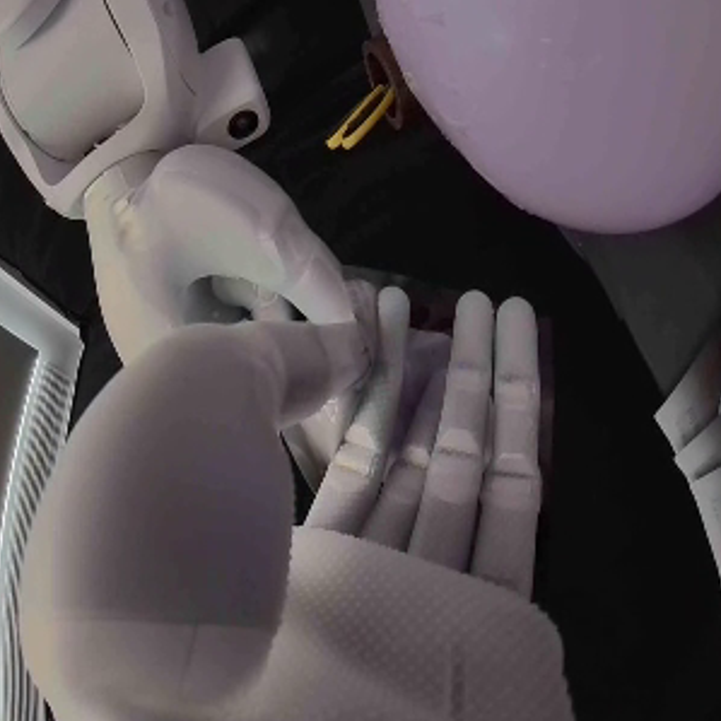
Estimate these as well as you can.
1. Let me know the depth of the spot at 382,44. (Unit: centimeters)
around 26.6 cm
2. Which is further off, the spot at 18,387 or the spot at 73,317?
the spot at 73,317
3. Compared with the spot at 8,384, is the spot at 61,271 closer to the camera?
no
